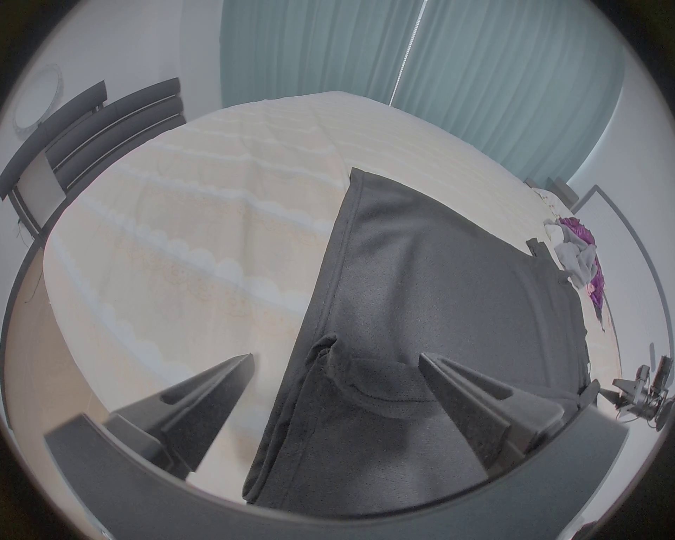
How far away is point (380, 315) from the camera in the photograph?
0.126 meters

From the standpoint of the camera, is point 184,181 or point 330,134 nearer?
point 184,181

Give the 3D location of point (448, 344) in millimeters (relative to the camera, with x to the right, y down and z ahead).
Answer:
(87, 58, 123)

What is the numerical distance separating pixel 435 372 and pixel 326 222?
0.144 m

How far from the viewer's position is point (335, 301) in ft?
0.411

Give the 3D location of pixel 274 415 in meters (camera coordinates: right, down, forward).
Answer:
(-0.035, 0.080, 0.082)

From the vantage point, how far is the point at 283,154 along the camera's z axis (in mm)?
224

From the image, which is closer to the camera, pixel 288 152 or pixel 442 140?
pixel 288 152

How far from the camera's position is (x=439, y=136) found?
0.611 metres

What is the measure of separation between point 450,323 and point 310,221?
0.500ft

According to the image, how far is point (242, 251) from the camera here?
0.132 meters

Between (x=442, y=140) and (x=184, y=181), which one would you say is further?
(x=442, y=140)

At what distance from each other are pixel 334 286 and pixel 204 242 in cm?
11.2

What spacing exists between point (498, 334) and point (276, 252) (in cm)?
21.9

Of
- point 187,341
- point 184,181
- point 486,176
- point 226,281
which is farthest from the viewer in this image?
point 486,176

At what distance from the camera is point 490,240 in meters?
0.212

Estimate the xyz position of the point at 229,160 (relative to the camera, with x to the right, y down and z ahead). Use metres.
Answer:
(-0.143, -0.146, 0.199)

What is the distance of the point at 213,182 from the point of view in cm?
16.9

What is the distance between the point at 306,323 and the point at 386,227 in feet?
0.380

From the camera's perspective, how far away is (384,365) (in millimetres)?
107

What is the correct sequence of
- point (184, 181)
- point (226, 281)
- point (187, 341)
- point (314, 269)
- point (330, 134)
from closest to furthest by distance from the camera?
1. point (187, 341)
2. point (226, 281)
3. point (314, 269)
4. point (184, 181)
5. point (330, 134)

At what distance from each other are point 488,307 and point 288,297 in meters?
0.192

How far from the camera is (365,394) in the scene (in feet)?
0.313
